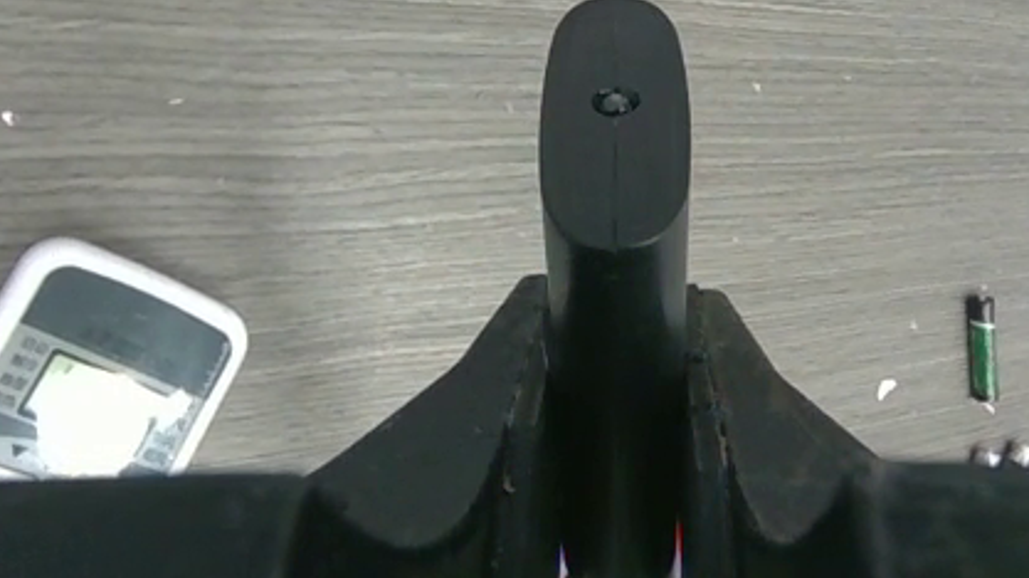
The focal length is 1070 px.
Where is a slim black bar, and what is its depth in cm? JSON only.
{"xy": [615, 107], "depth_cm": 10.6}
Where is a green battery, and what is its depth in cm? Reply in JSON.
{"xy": [978, 302], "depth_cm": 43.6}
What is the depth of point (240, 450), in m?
0.273
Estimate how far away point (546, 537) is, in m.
0.101
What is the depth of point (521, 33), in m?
0.316
